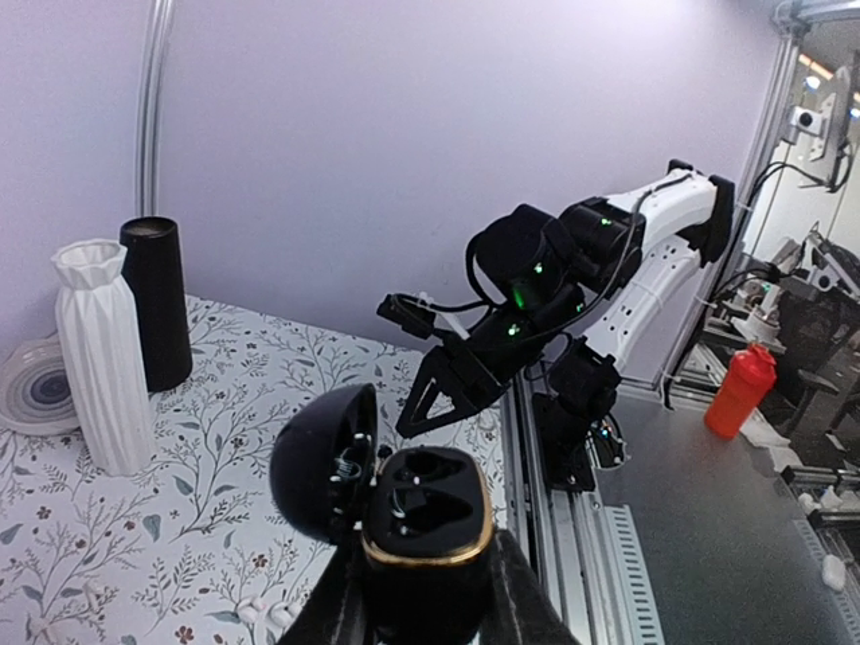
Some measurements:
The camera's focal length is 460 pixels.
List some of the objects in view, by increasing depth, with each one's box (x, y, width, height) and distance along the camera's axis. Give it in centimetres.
white vase: [51, 239, 105, 237]; 31.6 cm
black cylindrical vase: [120, 216, 72, 176]; 45.2 cm
red plastic bottle: [704, 344, 73, 95]; 63.7 cm
black office chair: [775, 243, 85, 192]; 150.1 cm

